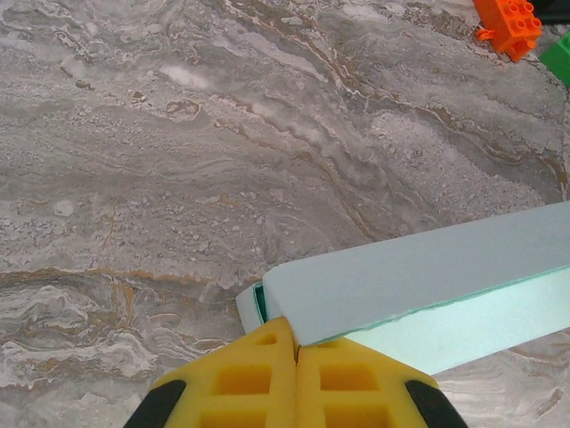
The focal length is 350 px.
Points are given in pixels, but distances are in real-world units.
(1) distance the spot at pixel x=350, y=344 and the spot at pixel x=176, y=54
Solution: 23.5 cm.
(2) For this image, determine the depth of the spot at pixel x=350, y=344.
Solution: 7.7 cm.
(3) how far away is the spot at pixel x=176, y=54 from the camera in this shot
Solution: 24.2 cm.
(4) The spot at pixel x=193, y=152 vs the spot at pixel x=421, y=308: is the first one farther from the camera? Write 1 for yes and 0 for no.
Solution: 1
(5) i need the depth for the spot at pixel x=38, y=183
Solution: 20.3 cm.
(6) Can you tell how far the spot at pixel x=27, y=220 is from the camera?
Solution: 19.6 cm.
